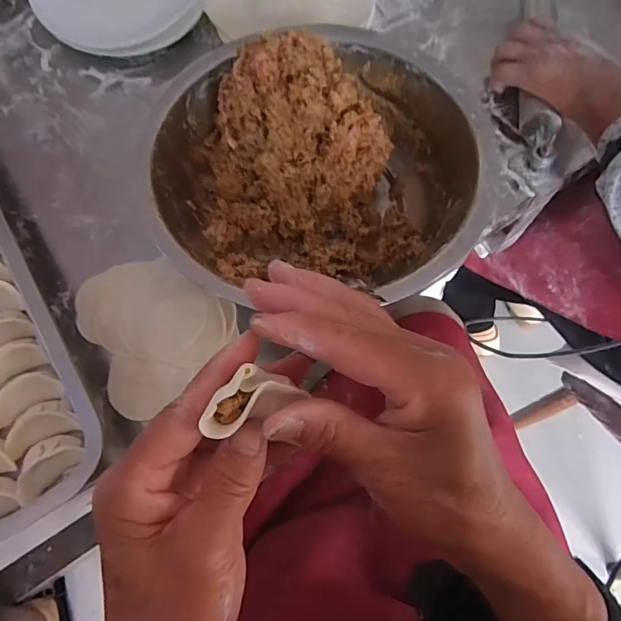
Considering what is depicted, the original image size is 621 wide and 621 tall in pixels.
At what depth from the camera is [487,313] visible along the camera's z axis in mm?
866

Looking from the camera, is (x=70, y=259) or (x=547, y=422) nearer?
(x=70, y=259)

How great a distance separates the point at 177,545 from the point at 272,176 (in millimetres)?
281

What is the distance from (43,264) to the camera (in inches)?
17.08

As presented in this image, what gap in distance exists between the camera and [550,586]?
0.190 m

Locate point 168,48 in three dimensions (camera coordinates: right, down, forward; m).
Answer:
(-0.169, -0.312, 0.532)

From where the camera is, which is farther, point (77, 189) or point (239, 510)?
point (77, 189)

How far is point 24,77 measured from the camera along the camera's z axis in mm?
524

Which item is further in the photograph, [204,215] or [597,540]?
[597,540]

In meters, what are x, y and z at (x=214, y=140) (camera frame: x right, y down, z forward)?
(-0.093, -0.164, 0.432)

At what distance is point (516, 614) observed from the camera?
0.665 feet

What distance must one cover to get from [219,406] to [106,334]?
0.798 ft

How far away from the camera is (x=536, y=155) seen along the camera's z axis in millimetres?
426

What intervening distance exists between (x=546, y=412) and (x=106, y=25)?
0.782 meters

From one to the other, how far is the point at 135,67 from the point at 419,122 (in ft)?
1.116

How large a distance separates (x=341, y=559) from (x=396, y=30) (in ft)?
1.852

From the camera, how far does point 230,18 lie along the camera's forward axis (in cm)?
51.5

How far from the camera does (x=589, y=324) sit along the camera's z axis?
50.5cm

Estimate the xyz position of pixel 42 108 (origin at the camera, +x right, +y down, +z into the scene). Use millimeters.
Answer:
(-303, -229, 506)

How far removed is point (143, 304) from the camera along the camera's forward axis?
396 millimetres

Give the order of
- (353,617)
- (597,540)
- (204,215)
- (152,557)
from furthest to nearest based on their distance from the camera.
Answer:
1. (597,540)
2. (204,215)
3. (353,617)
4. (152,557)

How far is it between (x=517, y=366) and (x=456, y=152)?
0.643 meters

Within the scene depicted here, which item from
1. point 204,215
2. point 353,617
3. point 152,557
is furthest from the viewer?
point 204,215
